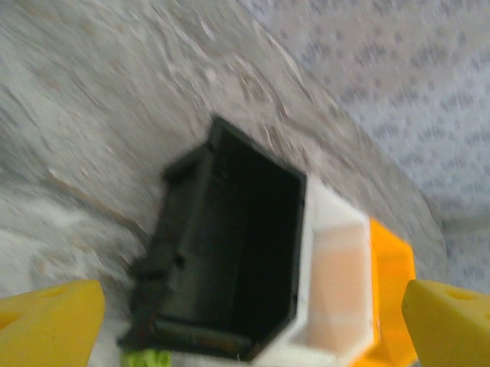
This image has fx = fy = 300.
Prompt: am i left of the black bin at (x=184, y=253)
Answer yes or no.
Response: No.

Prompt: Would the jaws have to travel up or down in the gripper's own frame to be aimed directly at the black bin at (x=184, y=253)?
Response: Down.

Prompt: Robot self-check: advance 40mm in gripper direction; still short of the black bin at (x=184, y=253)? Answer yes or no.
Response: Yes.

